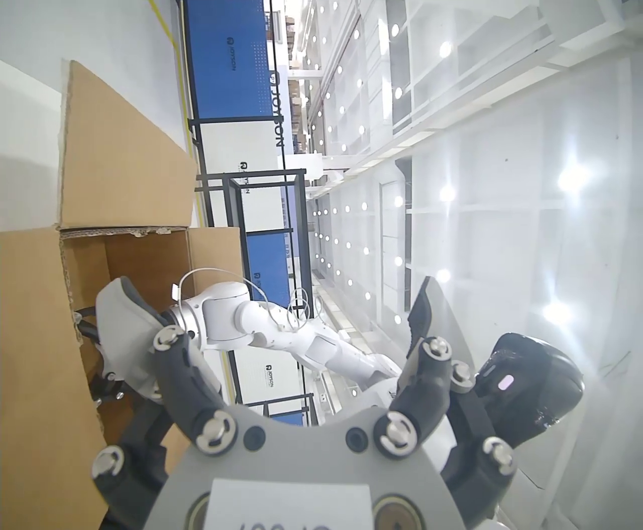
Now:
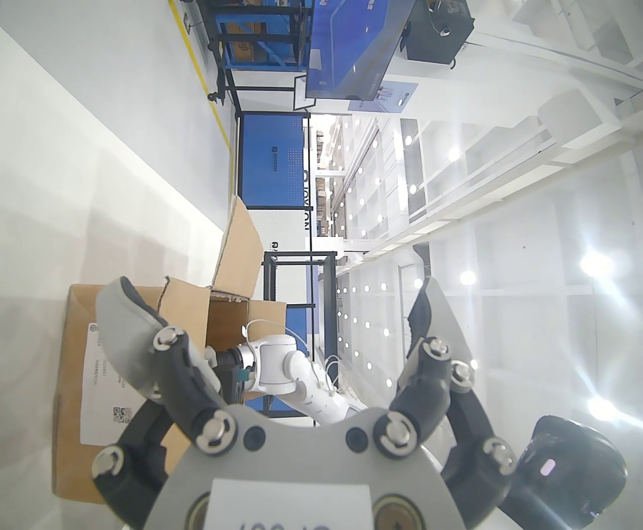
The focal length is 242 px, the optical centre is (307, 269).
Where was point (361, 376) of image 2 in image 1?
[343, 292]
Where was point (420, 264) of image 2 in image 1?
[401, 181]
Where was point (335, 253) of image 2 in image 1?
[304, 170]
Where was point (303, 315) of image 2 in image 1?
[281, 240]
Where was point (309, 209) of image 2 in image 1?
[279, 119]
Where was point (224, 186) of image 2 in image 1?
[174, 95]
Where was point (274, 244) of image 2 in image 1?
[243, 164]
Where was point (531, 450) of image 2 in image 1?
[491, 364]
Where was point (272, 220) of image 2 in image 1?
[237, 135]
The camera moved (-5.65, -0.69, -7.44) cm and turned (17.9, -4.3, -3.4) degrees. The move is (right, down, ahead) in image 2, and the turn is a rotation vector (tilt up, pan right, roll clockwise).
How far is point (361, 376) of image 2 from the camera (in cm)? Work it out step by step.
Match in image 1: (343, 292)
Lens distortion: small
Corrected for the turn = (343, 292) rotated by (-17.9, 4.3, 3.4) degrees = (362, 377)
Parallax in x = 362 - 361 = 1 px, too small to triangulate
Estimated depth ~ 639.7 cm
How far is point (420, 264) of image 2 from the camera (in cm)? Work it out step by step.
Match in image 1: (401, 181)
Lens distortion: small
Corrected for the turn = (401, 181) rotated by (-17.9, 4.3, 3.4) degrees = (419, 265)
Parallax in x = 419 - 420 = -1 px, too small to triangulate
Estimated depth ~ 541.5 cm
